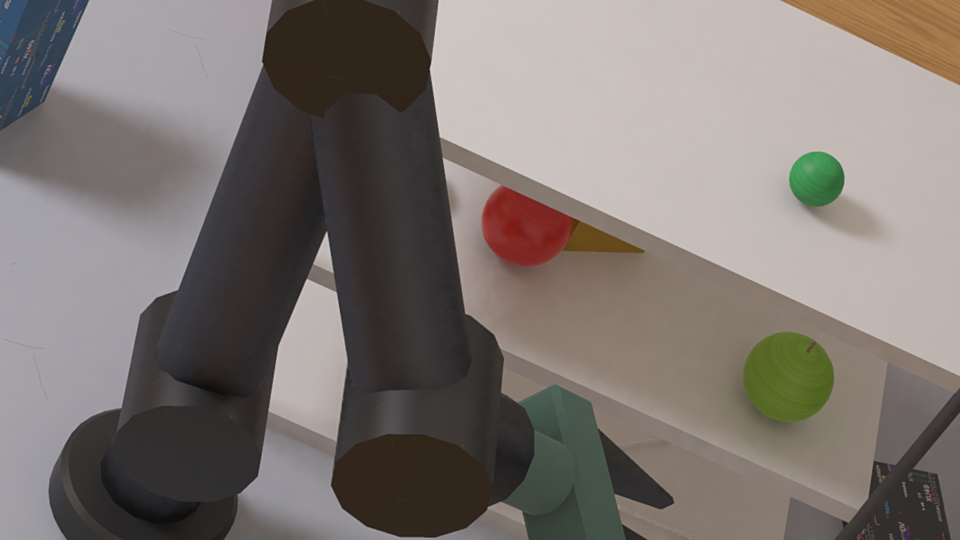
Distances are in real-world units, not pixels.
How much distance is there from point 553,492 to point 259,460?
0.621 feet

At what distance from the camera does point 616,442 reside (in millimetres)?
2257

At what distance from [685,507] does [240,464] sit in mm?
423

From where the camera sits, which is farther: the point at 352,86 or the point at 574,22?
the point at 574,22

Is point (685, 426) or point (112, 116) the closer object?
point (685, 426)

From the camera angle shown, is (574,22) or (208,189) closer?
(574,22)

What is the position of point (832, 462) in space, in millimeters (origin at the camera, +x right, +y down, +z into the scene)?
(239, 130, 2116)

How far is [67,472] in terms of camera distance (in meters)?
2.016

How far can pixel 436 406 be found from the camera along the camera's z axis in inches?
69.40

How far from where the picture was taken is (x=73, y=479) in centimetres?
201.3

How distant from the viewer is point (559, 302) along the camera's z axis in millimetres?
2109

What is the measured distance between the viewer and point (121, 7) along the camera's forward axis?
7.756ft

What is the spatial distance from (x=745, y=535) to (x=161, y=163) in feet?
1.646

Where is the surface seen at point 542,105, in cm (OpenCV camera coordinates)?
(4.0, -10.6, 200.3)

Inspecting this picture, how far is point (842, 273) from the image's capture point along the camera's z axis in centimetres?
201.4

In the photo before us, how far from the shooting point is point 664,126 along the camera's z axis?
2.037 m

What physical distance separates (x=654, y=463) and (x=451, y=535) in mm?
182
